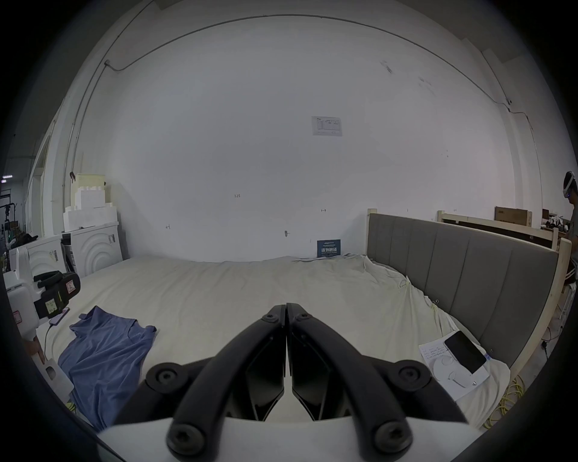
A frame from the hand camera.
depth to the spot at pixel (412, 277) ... 60.5 cm
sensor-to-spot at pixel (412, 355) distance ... 28.8 cm
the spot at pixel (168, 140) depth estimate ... 107.7 cm
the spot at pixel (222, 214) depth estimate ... 118.8 cm
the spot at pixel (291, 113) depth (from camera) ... 108.0 cm
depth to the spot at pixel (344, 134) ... 111.2 cm
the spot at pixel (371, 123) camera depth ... 109.3 cm
